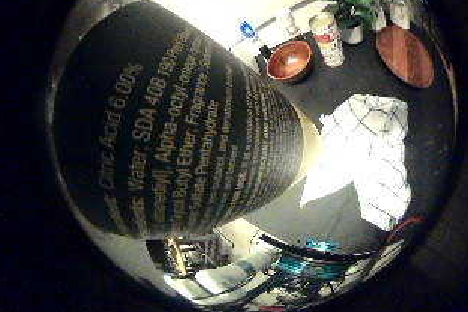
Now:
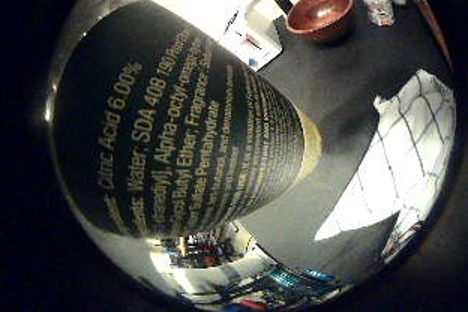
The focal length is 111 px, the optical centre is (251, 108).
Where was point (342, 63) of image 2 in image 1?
[303, 96]
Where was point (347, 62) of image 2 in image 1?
[306, 94]
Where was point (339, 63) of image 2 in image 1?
[301, 96]
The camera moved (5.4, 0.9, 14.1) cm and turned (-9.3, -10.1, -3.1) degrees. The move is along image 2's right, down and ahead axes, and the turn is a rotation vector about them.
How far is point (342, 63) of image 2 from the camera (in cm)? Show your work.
In image 1: (303, 96)
Lens distortion: too large to triangulate
Depth ≈ 20.0 cm
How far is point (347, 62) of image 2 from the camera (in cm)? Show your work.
In image 1: (306, 94)
Lens distortion: too large to triangulate
Depth ≈ 19.1 cm
